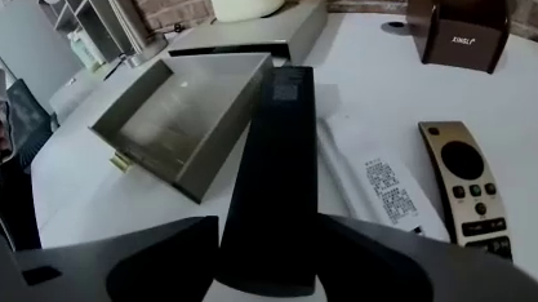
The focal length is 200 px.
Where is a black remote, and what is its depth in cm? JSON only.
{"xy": [275, 158], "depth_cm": 11.1}
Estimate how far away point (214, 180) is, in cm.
17.3
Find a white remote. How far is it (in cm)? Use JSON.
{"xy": [378, 176], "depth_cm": 11.8}
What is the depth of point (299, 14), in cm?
26.1
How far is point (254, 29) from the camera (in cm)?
26.4
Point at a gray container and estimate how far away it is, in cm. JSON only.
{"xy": [177, 123], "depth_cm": 24.2}
